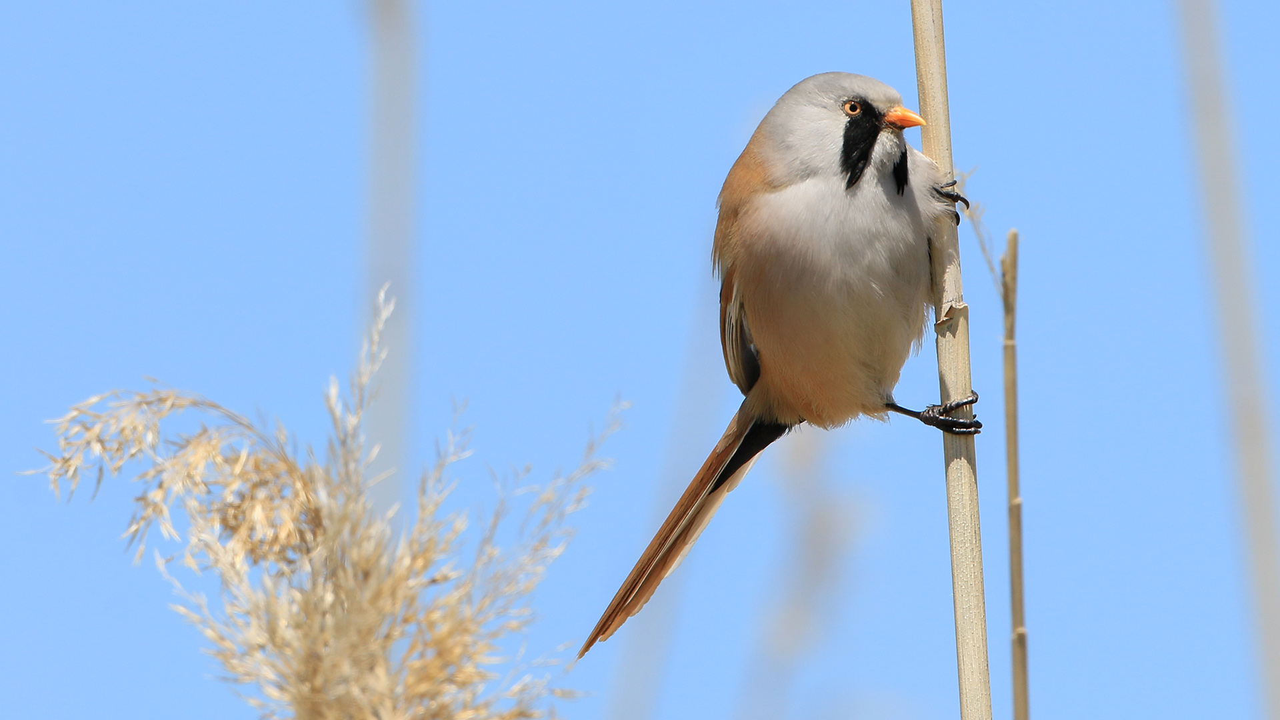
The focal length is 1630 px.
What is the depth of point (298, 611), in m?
0.233
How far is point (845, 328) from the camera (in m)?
0.358
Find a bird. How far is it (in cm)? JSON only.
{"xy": [813, 287], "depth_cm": 35.5}
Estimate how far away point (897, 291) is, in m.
0.350
